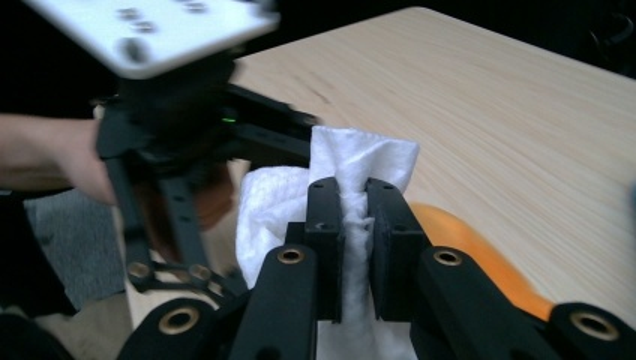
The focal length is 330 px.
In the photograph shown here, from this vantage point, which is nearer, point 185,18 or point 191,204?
point 185,18

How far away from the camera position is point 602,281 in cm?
22.6

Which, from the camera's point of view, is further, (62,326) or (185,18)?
(62,326)

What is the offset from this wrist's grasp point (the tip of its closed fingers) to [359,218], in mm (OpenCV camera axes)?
(3, 5, -17)

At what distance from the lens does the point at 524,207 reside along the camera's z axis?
0.905 feet

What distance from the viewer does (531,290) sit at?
0.223 m

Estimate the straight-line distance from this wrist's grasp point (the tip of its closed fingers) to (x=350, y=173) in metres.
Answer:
0.009

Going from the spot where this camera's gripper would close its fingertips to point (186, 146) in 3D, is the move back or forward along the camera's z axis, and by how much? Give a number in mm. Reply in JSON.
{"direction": "forward", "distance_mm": 36}

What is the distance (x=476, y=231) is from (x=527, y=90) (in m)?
0.250

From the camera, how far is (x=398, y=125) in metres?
0.370

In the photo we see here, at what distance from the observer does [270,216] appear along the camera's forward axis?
0.101 metres

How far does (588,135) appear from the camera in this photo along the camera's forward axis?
13.23 inches

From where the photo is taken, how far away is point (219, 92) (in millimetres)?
145

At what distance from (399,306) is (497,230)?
8.80 inches

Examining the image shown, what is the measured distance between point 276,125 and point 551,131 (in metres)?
0.318

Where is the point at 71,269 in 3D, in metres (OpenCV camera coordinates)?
(-0.799, 0.289, 1.048)

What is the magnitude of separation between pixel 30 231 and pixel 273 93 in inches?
13.13

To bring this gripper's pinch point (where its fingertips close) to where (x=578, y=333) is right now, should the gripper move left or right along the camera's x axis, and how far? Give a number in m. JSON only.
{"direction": "right", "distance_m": 0.032}

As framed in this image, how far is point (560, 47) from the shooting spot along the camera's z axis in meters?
1.322

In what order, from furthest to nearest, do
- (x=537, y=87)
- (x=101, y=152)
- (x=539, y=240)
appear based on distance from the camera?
(x=537, y=87)
(x=539, y=240)
(x=101, y=152)

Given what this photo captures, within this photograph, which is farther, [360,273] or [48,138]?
[48,138]

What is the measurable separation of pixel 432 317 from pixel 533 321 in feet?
0.057

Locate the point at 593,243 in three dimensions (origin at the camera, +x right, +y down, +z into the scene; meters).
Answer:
(0.210, 0.049, 0.247)

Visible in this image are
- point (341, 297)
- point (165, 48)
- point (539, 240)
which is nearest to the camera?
point (341, 297)

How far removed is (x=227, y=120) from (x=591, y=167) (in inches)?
13.17

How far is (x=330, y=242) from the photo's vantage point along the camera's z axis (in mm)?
74

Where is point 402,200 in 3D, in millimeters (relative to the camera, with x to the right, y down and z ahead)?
(23, 6, 90)
